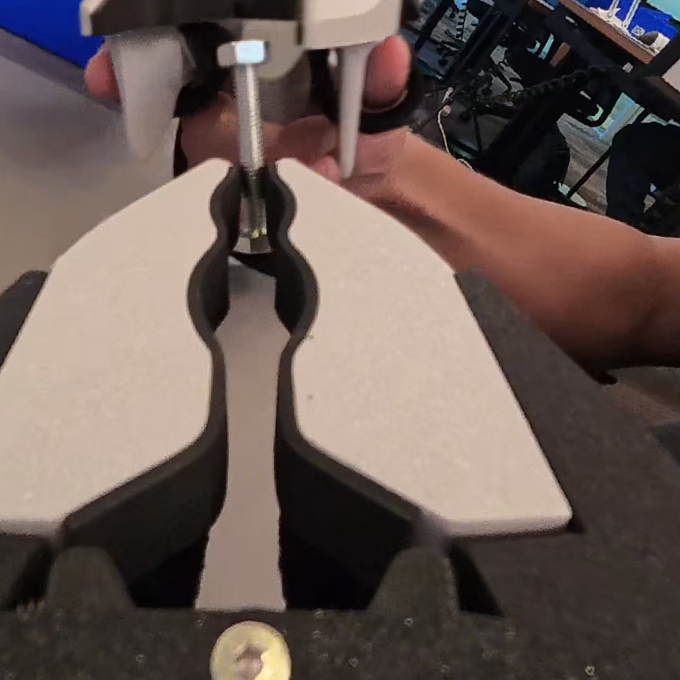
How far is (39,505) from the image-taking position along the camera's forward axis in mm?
65

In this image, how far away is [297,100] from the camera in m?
0.239

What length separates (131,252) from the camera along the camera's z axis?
0.095 m

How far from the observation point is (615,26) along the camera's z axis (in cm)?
223.9

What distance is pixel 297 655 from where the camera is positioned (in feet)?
0.182

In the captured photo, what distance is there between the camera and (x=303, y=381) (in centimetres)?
8.0

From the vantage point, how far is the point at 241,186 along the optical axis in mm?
124

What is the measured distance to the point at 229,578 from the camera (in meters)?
0.202

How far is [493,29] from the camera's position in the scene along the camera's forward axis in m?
3.754
